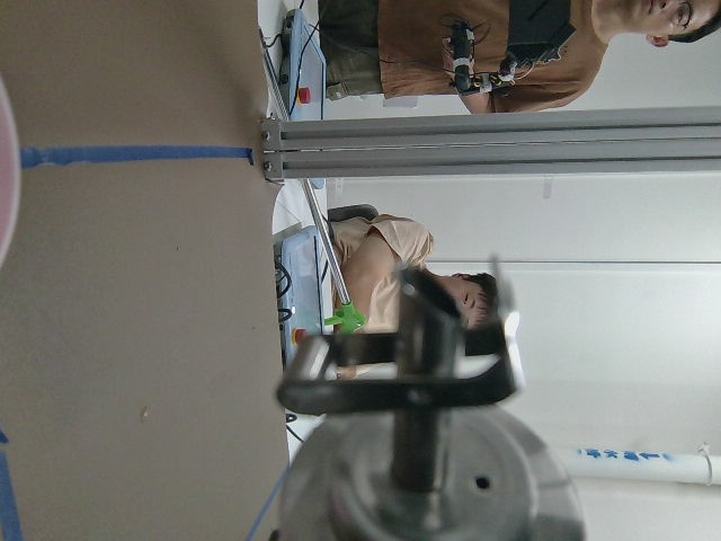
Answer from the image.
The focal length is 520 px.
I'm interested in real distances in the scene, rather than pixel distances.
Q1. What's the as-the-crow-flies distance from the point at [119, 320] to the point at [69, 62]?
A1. approx. 0.158 metres

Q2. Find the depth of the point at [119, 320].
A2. approx. 0.341 metres

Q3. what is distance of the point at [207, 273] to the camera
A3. approx. 0.462 metres

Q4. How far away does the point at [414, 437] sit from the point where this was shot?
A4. approx. 0.176 metres

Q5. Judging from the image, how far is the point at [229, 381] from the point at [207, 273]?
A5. approx. 0.115 metres

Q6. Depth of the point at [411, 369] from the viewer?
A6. approx. 0.172 metres

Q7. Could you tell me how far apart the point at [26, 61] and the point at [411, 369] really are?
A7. approx. 0.250 metres

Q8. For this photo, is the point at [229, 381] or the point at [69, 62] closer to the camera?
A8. the point at [69, 62]

